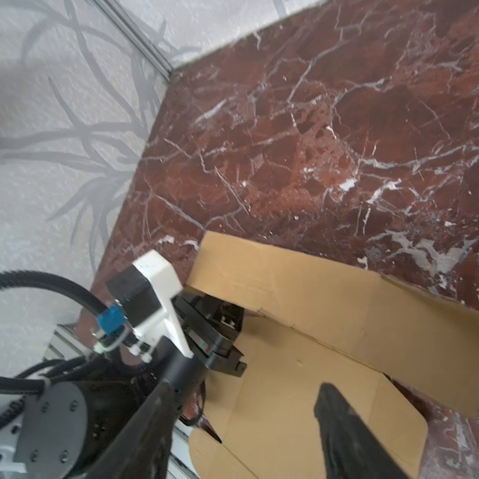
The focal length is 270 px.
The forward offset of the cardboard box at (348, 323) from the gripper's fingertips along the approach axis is 2 inches.
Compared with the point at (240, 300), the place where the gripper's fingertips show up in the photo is lower.
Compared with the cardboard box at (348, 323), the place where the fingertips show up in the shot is lower.
